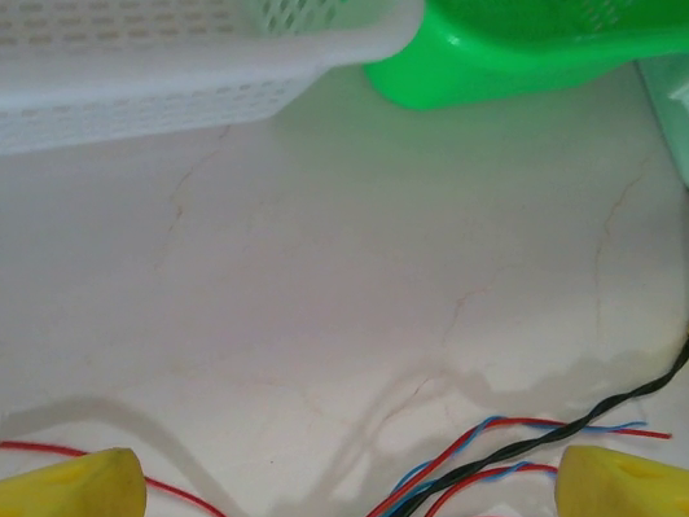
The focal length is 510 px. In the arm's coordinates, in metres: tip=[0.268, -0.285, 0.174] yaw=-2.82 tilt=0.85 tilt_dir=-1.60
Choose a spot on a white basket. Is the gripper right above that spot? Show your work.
White basket: at (43, 61)
Spot straight below the gripper: (228, 468)
Gap right in the picture ≈ -0.076 m
Gap up in the picture ≈ 0.114 m
Picture right, in the arm's axes = (cos(yaw), sin(yaw)) = (cos(-2.82), sin(-2.82)) = (-0.949, -0.316)
Picture up, in the arm's axes = (-sin(yaw), cos(yaw)) = (0.316, -0.949)
Move = gap right × picture right + gap up × picture up = -0.076 × (-0.949, -0.316) + 0.114 × (0.316, -0.949) = (0.108, -0.084) m
Goal = tip + move = (0.268, -0.285) + (0.108, -0.084) = (0.376, -0.369) m
Distance to move = √(0.108² + (-0.084)²) = 0.137 m
Lined up (within 0.02 m)? 0.137 ≥ 0.02, so no
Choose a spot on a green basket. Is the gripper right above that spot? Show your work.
Green basket: at (540, 26)
Spot straight below the gripper: (228, 468)
Gap right in the picture ≈ 0.213 m
Gap up in the picture ≈ 0.312 m
Picture right, in the arm's axes = (cos(yaw), sin(yaw)) = (cos(-2.82), sin(-2.82)) = (-0.949, -0.316)
Picture up, in the arm's axes = (-sin(yaw), cos(yaw)) = (0.316, -0.949)
Move = gap right × picture right + gap up × picture up = 0.213 × (-0.949, -0.316) + 0.312 × (0.316, -0.949) = (-0.104, -0.363) m
Goal = tip + move = (0.268, -0.285) + (-0.104, -0.363) = (0.164, -0.648) m
Distance to move = √((-0.104)² + (-0.363)²) = 0.378 m
Lined up (within 0.02 m)? 0.378 ≥ 0.02, so no
